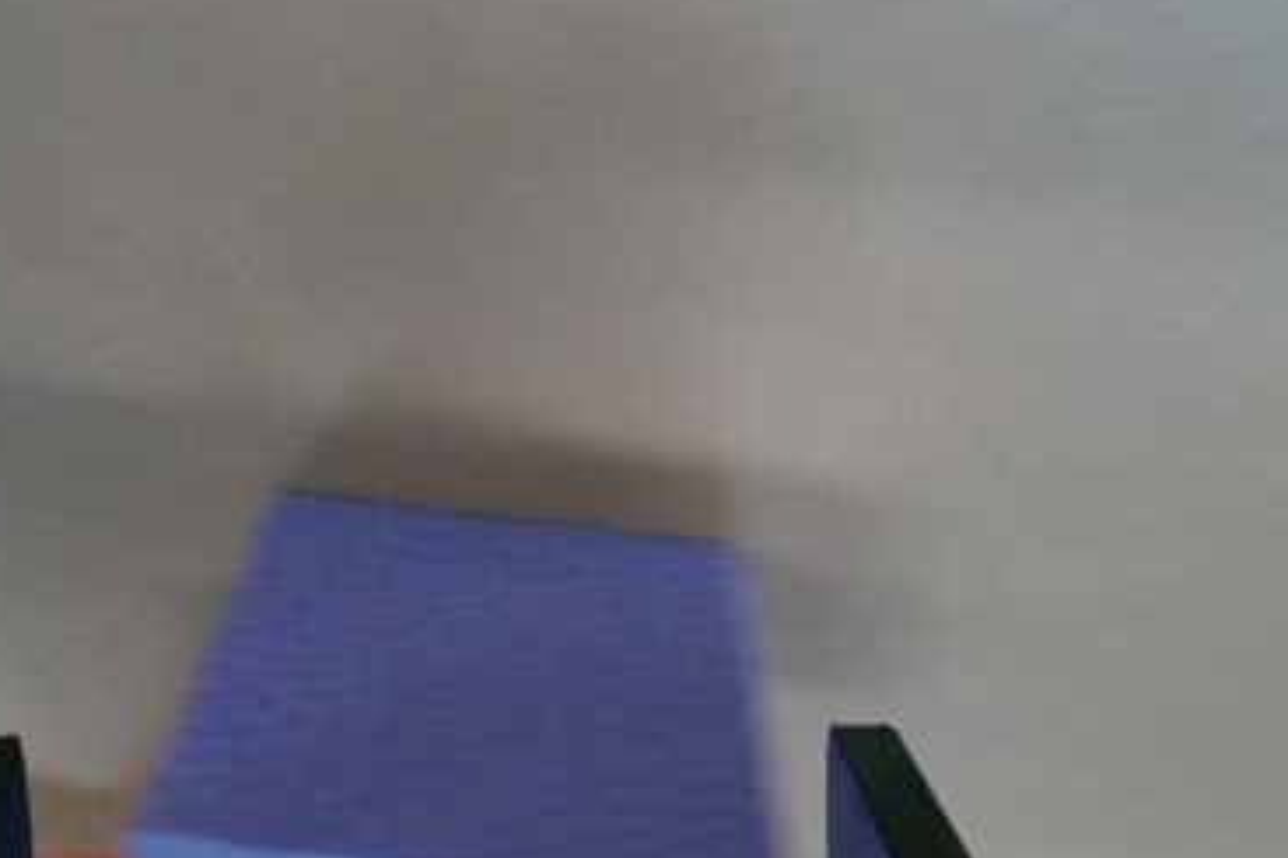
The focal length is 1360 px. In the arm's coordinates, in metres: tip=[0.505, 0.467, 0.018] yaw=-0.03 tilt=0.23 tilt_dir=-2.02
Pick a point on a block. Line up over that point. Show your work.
Block: at (453, 849)
Where the gripper would land: (451, 660)
Gap right in the picture ≈ 0.009 m
Gap up in the picture ≈ 0.024 m (measured in the arm's xy plane; from this camera angle, the point appears below the landing spot)
Picture right, in the arm's axes = (cos(yaw), sin(yaw)) = (cos(-0.03), sin(-0.03)) = (1.000, -0.030)
Picture up, in the arm's axes = (-sin(yaw), cos(yaw)) = (0.030, 1.000)
Move = gap right × picture right + gap up × picture up = 0.009 × (1.000, -0.030) + 0.024 × (0.030, 1.000) = (0.010, 0.024) m
Target = tip + move = (0.505, 0.467) + (0.010, 0.024) = (0.515, 0.491) m
Length of the move = √(0.010² + 0.024²) = 0.026 m
Already lined up (within 0.02 m)? 0.026 ≥ 0.02, so no
